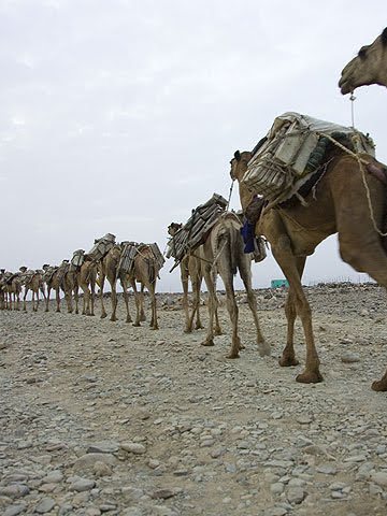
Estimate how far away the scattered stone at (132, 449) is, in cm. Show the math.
Endpoints: (119, 446), (146, 450)
Actual span ≈ 23.4 cm
Span in the image = √((146 - 119)² + (450 - 446)²) = 27 px
Focal length ≈ 430 px
Distance from the camera = focal length · actual span / span in the image = 430 · 23.4 / 27 = 372.7 cm
